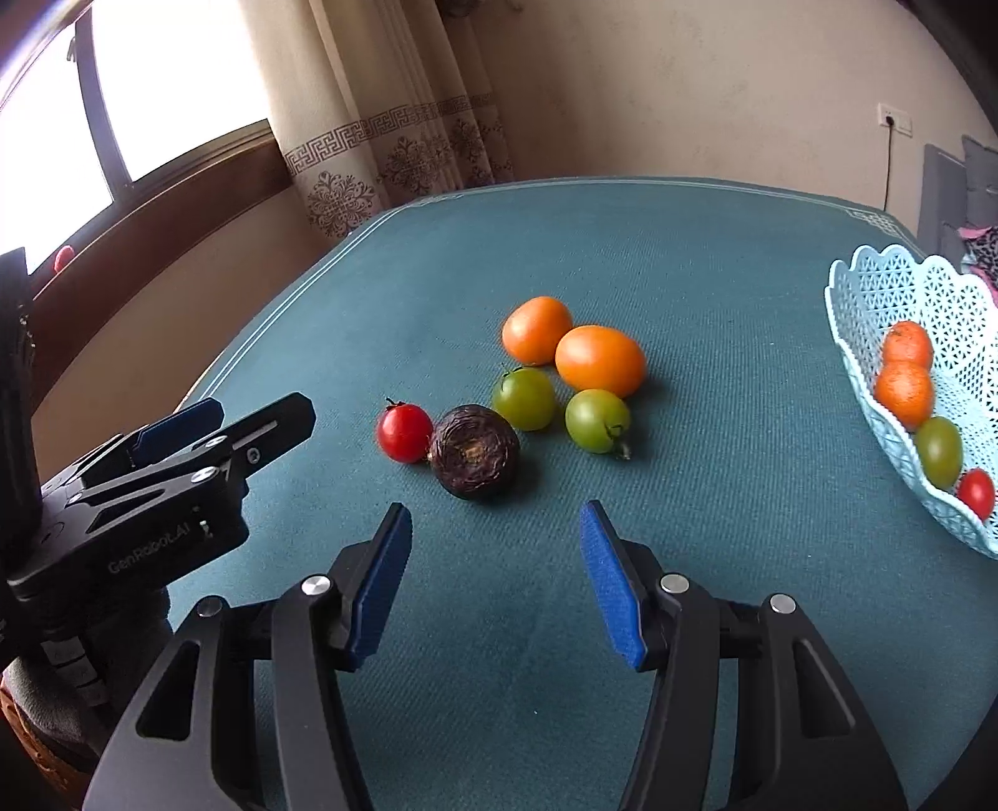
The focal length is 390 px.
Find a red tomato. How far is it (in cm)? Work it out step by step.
Location: (404, 431)
Edge pixels: (395, 461), (412, 404)
Apparent size = √((412 - 395)² + (461 - 404)²) = 59 px
Actual size ≈ 3.0 cm
Distance from the camera = focal length × actual size / apparent size = 390 × 3.0 / 59 = 19.8 cm
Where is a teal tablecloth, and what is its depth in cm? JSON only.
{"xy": [717, 561], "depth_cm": 12.2}
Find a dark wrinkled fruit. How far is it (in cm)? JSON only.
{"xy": [473, 450], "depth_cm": 16.2}
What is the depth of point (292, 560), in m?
0.170
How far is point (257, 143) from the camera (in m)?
0.481
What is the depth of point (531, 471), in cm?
17.4
